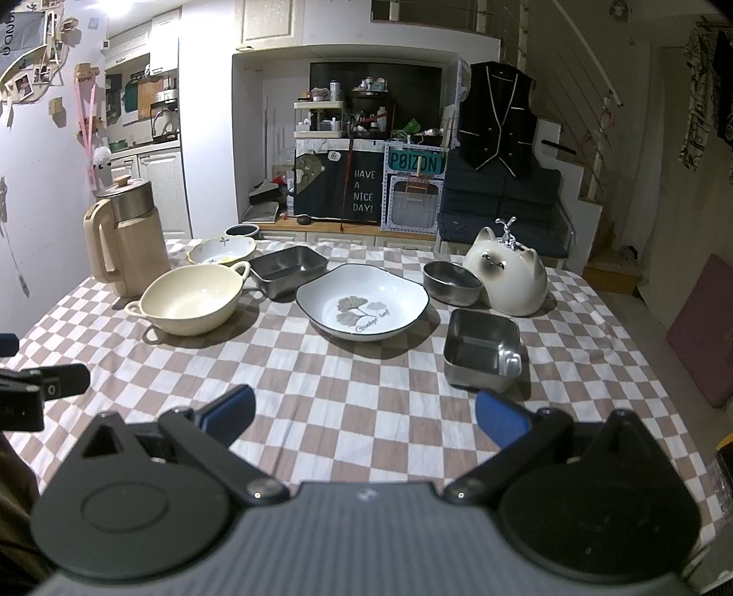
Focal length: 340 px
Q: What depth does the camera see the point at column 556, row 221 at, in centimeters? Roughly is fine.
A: Approximately 204 centimeters.
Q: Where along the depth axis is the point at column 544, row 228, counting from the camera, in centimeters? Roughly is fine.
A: Around 200 centimeters.
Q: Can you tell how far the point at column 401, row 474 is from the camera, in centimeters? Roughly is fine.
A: I'd estimate 31 centimeters.
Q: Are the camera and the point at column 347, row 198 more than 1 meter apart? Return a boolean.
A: True
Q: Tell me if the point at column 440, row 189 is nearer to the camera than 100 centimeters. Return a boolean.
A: False
